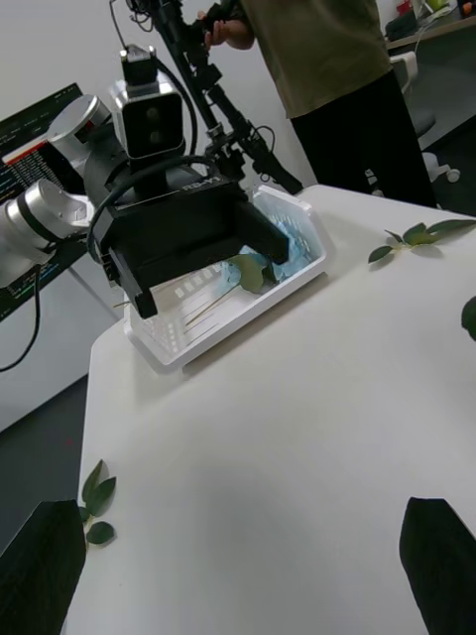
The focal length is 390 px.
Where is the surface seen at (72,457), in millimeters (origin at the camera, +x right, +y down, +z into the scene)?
(-900, 782, 2180)

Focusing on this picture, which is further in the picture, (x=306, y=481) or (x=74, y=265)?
(x=74, y=265)

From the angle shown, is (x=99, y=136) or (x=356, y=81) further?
(x=356, y=81)

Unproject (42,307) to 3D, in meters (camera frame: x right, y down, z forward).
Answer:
(-1.197, -0.074, 2.434)

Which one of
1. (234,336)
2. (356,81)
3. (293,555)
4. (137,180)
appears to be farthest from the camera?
(356,81)

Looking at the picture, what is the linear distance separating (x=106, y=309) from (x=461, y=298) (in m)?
2.334

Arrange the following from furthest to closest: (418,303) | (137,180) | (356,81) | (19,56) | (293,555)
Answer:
(19,56)
(356,81)
(418,303)
(293,555)
(137,180)

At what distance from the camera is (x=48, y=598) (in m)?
0.086

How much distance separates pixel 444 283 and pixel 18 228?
519 millimetres

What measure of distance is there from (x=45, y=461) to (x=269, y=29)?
7.918 ft

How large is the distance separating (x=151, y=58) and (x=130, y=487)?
50.6 cm

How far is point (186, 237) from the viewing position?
0.298 meters

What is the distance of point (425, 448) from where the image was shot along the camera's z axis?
0.362 m

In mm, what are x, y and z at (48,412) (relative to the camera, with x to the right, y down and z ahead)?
(-1330, 672, 2788)

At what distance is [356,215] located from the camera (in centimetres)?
77.2

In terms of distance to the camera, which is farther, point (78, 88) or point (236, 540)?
point (78, 88)

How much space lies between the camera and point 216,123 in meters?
1.058

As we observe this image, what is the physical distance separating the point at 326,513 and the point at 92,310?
94.11 inches

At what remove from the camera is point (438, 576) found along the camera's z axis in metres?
0.082

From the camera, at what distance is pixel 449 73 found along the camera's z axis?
7.581ft

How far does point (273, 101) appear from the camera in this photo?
7.246 feet

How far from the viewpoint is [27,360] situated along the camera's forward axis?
260.0 cm

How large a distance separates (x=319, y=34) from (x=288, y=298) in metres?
0.955
